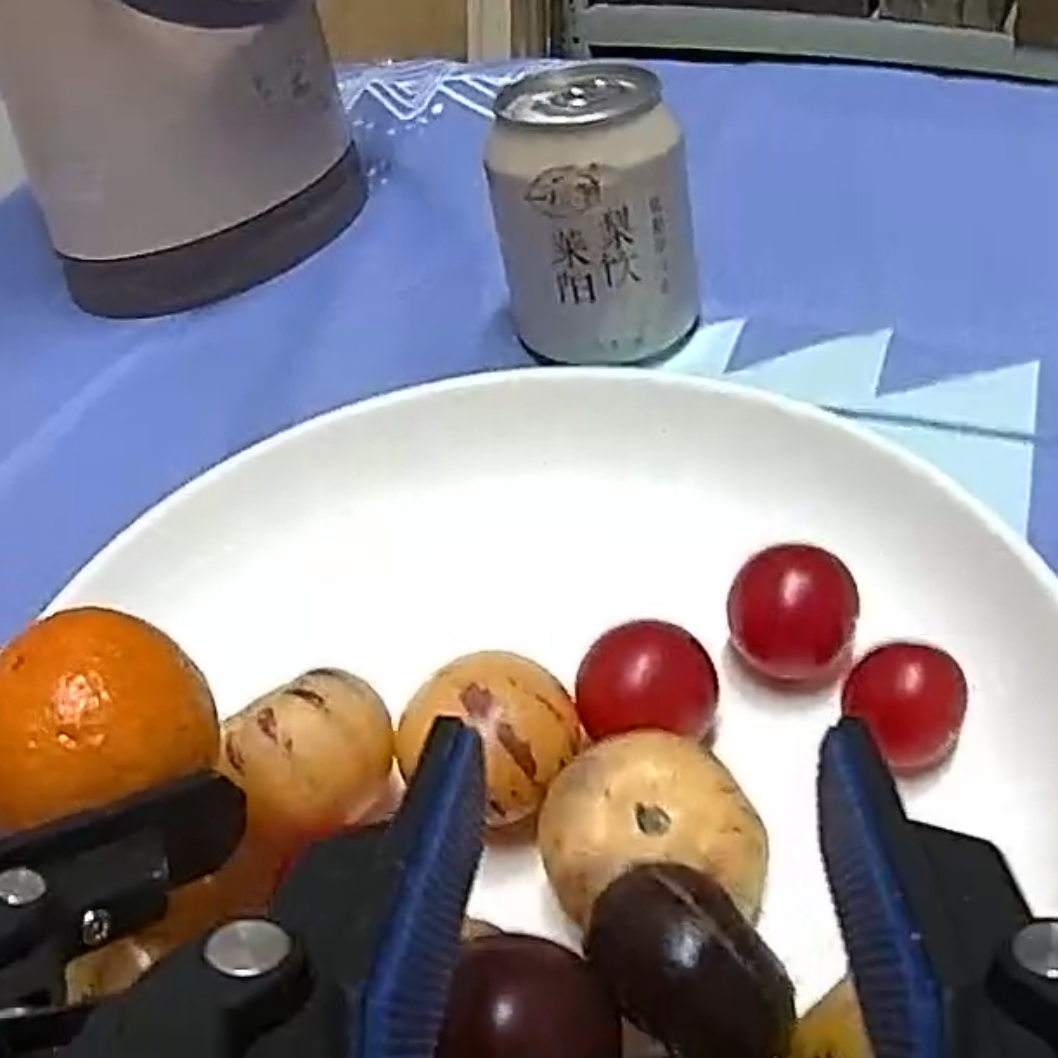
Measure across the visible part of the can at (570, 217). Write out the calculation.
True span ≈ 6.3 cm
Endpoints: (492, 226), (690, 205)
Span in the image = √((690 - 492)² + (226 - 205)²) = 199 px
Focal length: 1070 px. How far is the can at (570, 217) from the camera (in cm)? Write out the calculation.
Distance from the camera = focal length × true span / span in the image = 1070 × 6.3 / 199 = 33.9 cm
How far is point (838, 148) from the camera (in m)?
0.462
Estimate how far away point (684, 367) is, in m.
0.355
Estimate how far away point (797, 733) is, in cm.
23.4
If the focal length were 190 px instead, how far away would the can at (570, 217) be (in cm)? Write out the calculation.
Distance from the camera = focal length × true span / span in the image = 190 × 6.3 / 199 = 6.0 cm
